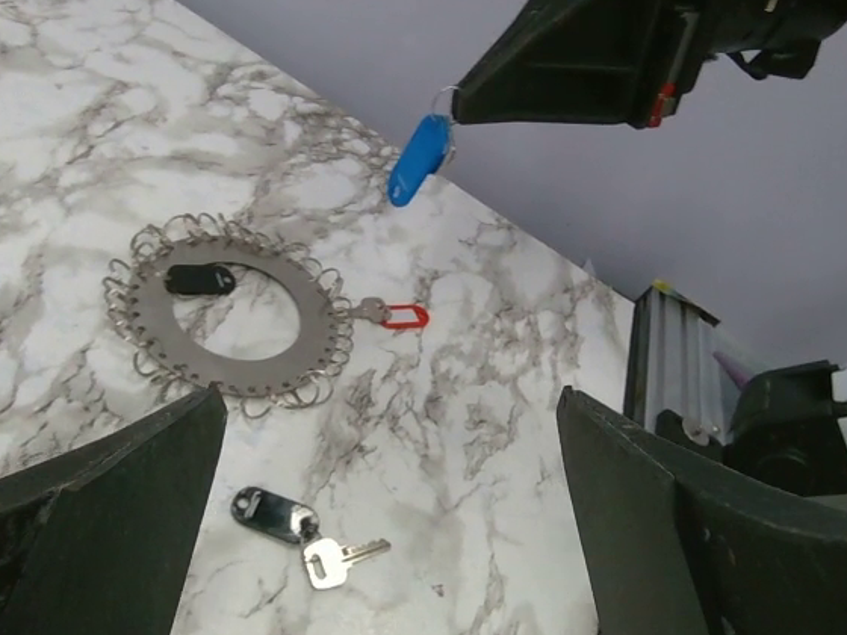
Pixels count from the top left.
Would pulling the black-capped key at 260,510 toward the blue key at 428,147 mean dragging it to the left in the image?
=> no
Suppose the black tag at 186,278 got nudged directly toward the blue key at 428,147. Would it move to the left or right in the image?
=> right
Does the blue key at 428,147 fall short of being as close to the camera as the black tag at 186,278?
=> no
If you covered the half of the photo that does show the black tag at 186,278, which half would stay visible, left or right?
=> right
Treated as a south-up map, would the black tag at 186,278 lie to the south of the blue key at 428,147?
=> no
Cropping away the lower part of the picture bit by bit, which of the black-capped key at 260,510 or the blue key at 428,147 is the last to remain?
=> the blue key
